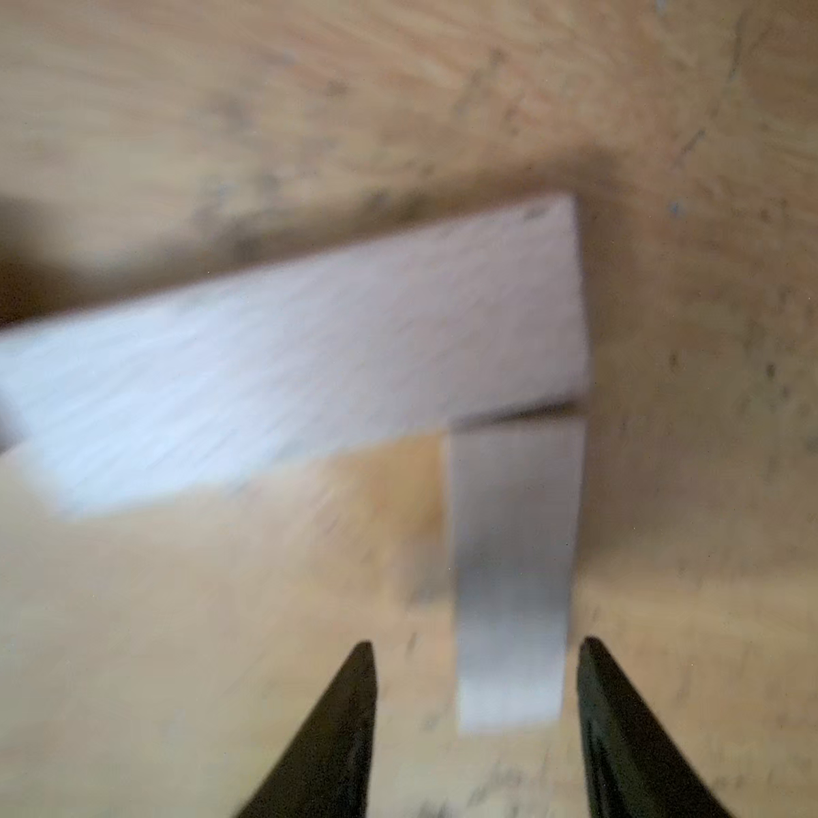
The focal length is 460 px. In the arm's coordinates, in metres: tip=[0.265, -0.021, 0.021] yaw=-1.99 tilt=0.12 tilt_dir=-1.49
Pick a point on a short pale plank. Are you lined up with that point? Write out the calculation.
Short pale plank: pixel (512, 567)
Going straight down, the gripper lands at: (466, 656)
Gap right in the image ≈ 0.009 m
Gap up in the image ≈ 0.022 m
Image right, in the arm's axes = (cos(yaw), sin(yaw)) = (cos(-1.99), sin(-1.99)) = (-0.407, -0.913)
Image up, in the arm's axes = (-sin(yaw), cos(yaw)) = (0.913, -0.407)
Move = gap right × image right + gap up × image up = 0.009 × (-0.407, -0.913) + 0.022 × (0.913, -0.407) = (0.016, -0.017) m
Target = tip + move = (0.265, -0.021) + (0.016, -0.017) = (0.281, -0.038) m
Length of the move = √(0.016² + (-0.017)²) = 0.023 m
Lined up (within 0.02 m)? 0.023 ≥ 0.02, so no
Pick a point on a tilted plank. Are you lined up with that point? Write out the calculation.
Tilted plank: pixel (285, 355)
Going straight down, the gripper lands at: (466, 656)
Gap right in the image ≈ -0.028 m
Gap up in the image ≈ 0.063 m
Image right, in the arm's axes = (cos(yaw), sin(yaw)) = (cos(-1.99), sin(-1.99)) = (-0.407, -0.913)
Image up, in the arm's axes = (-sin(yaw), cos(yaw)) = (0.913, -0.407)
Move = gap right × image right + gap up × image up = -0.028 × (-0.407, -0.913) + 0.063 × (0.913, -0.407) = (0.069, 0.000) m
Target = tip + move = (0.265, -0.021) + (0.069, 0.000) = (0.334, -0.021) m
Length of the move = √(0.069² + 0.000²) = 0.069 m
Lined up (within 0.02 m)? 0.069 ≥ 0.02, so no
